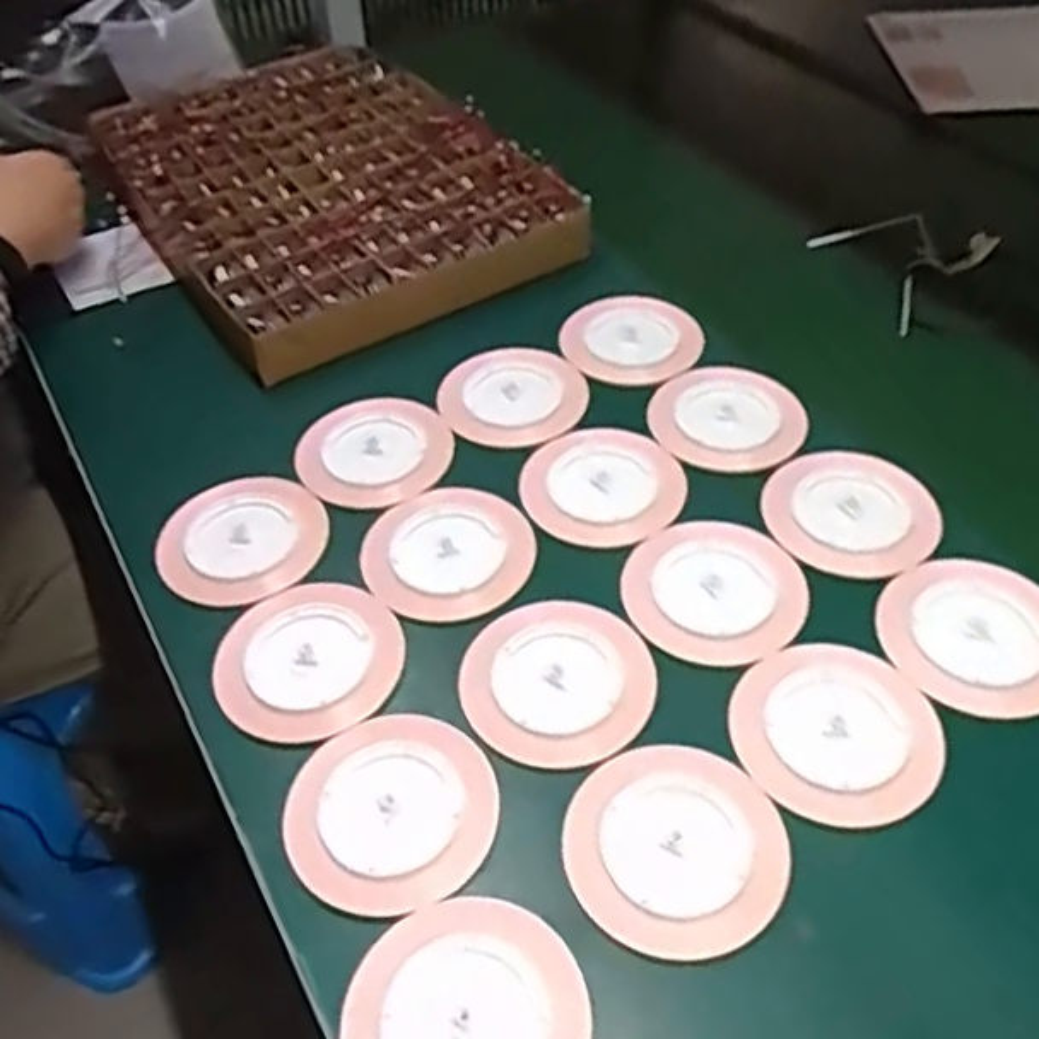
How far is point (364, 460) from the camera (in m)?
0.653
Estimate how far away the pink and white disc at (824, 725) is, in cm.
49.9
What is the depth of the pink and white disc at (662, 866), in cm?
46.3
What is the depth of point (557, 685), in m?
0.527
